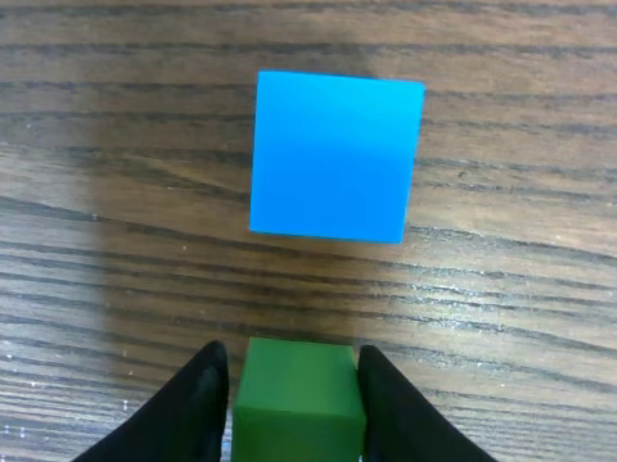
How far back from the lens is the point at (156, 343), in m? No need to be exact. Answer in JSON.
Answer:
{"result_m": 0.11}
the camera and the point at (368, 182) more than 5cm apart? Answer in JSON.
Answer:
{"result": true}
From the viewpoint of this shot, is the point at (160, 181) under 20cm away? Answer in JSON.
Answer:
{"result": true}
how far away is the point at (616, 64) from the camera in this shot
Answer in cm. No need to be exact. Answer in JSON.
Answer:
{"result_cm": 9}
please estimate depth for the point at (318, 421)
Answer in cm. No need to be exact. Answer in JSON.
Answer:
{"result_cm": 7}
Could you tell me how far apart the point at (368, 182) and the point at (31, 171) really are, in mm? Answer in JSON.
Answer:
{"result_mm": 80}
